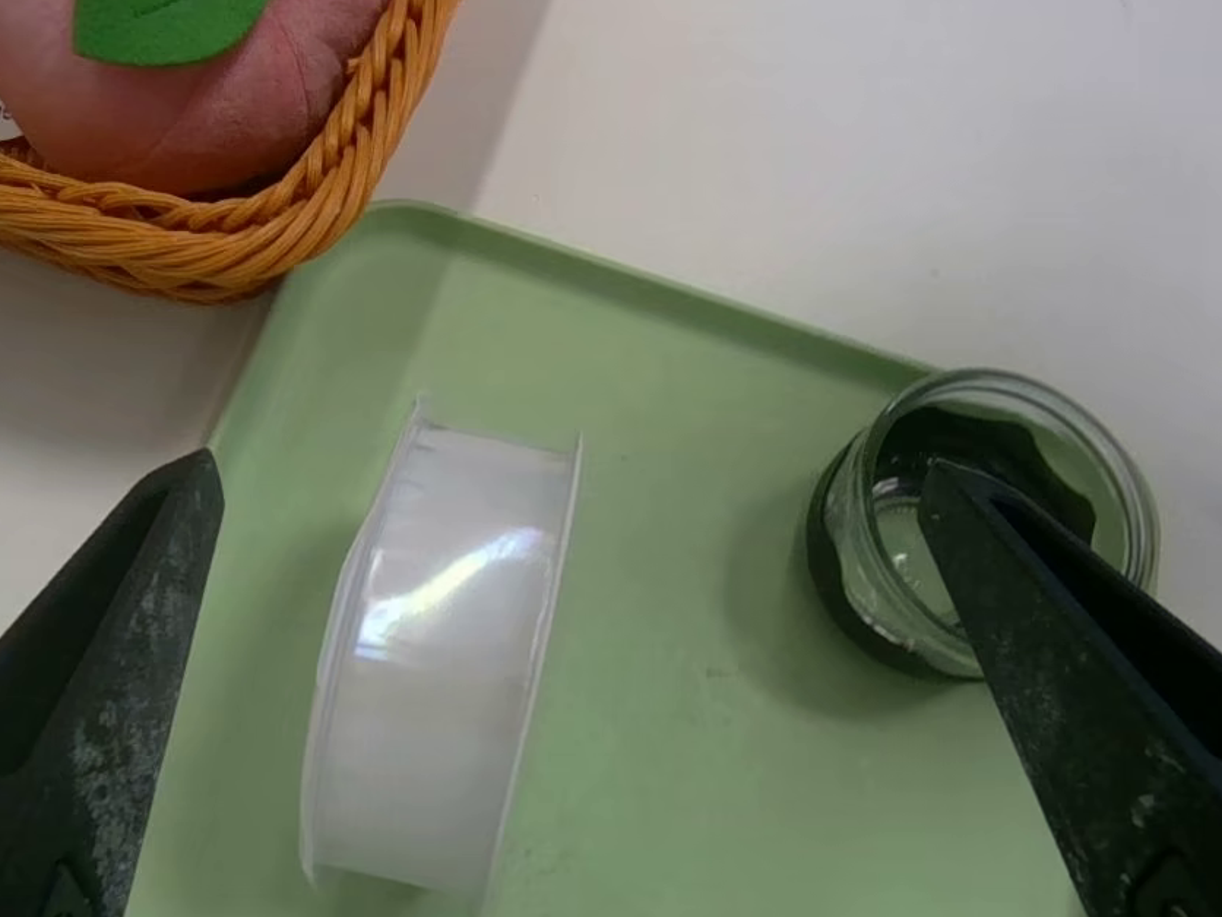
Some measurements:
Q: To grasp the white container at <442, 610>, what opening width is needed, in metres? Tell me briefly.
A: 0.036 meters
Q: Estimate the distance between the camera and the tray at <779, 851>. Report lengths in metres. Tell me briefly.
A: It's 0.247 meters away.
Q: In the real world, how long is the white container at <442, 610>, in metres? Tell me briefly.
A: It measures roughly 0.084 meters.
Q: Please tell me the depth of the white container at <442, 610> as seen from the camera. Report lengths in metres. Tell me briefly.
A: Maybe 0.159 meters.
